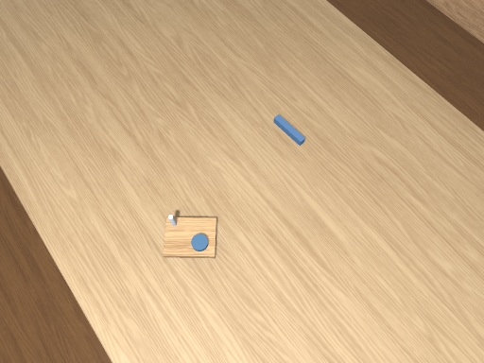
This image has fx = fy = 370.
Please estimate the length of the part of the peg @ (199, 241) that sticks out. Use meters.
0.009
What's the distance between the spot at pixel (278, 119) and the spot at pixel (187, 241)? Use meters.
0.267
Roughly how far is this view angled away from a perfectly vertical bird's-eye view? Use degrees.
23
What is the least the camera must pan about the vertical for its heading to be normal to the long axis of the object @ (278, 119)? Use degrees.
48
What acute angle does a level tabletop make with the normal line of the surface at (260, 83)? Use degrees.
90
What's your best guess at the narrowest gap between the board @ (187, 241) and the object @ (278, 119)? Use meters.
0.198
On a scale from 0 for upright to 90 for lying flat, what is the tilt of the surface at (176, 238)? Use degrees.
90
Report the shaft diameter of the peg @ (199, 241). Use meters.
0.026
